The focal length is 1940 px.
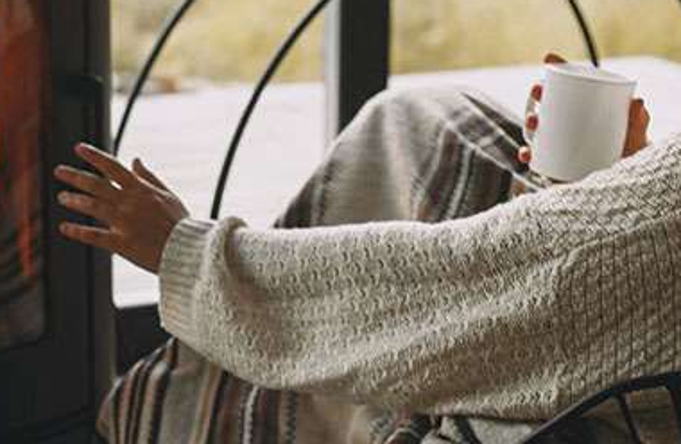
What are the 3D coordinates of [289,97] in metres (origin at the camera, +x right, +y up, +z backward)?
(-0.09, 0.21, -3.23)

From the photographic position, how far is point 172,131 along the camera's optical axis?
10.3 feet

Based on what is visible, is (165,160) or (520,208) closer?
(520,208)

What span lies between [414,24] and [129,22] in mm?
511

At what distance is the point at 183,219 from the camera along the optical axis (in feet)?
6.33

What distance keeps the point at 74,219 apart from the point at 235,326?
325 millimetres

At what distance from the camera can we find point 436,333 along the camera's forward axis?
1780 mm

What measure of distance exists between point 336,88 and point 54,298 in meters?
1.14

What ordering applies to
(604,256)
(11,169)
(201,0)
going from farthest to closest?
(201,0)
(11,169)
(604,256)

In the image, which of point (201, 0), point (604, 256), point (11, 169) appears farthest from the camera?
point (201, 0)

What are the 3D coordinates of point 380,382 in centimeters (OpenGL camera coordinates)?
(4, -15, -182)

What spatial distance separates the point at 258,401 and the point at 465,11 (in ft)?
4.35

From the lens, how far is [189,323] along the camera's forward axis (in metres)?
1.90

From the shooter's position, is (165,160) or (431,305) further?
(165,160)

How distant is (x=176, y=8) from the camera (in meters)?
2.75

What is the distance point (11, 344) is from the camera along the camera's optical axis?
6.95ft

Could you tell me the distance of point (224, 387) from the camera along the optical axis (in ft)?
6.89

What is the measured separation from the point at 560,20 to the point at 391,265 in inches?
63.0

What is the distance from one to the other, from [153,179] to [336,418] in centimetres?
34

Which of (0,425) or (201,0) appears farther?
(201,0)

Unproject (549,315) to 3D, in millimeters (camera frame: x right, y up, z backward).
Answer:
(183, -83, -1718)

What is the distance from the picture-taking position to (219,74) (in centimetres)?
310

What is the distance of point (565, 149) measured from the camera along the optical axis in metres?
2.04
